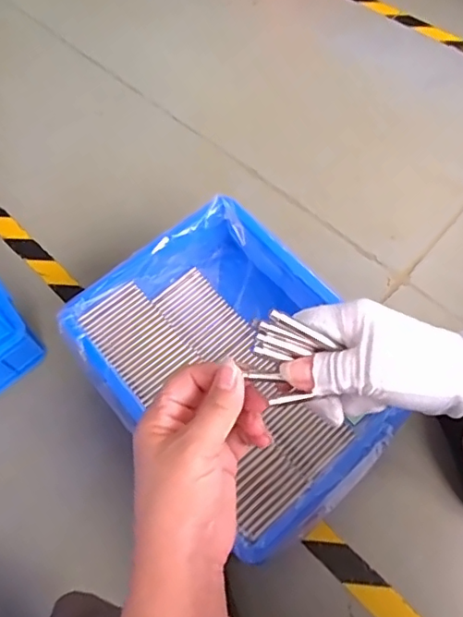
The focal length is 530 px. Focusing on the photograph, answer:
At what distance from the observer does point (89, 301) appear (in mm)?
745

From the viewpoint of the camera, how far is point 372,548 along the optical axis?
791 millimetres

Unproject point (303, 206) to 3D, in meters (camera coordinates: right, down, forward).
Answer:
(0.143, -0.206, 1.015)

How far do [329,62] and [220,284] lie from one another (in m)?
0.915

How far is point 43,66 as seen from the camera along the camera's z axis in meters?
1.239

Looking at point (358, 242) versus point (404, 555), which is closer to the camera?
point (404, 555)

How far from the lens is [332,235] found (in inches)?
39.31

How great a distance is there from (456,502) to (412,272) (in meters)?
0.402

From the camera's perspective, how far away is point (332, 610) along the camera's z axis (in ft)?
2.482

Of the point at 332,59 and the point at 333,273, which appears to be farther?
the point at 332,59

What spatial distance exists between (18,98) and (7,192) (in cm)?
27.5

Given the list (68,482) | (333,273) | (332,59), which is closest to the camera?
(68,482)

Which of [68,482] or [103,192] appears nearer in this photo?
[68,482]

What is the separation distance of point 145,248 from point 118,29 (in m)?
1.289

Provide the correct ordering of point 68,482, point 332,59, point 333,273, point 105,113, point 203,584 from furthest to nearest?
point 332,59, point 105,113, point 333,273, point 68,482, point 203,584

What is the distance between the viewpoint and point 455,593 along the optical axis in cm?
75.4

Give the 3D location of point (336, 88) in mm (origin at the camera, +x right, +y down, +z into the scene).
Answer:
(304, -639, 1436)

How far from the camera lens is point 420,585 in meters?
0.766

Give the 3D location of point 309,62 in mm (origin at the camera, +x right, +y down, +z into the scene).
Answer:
(226, -721, 1448)

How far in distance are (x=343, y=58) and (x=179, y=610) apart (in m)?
1.403

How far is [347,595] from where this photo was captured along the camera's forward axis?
0.761 meters

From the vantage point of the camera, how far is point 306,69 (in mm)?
1471

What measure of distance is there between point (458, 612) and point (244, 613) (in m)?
0.288
